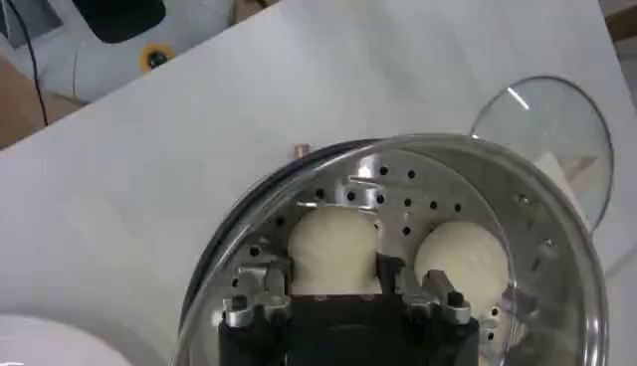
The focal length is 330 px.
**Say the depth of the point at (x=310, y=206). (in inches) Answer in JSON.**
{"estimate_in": 9.4}

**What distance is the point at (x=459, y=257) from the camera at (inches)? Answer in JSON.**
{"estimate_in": 9.3}

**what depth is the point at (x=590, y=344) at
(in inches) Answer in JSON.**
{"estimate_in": 9.1}

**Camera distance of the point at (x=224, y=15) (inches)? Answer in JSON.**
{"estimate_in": 33.0}

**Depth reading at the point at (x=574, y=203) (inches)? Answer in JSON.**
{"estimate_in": 9.6}

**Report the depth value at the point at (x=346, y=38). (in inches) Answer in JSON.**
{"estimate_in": 15.6}

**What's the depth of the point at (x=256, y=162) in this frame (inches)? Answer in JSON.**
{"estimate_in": 14.6}

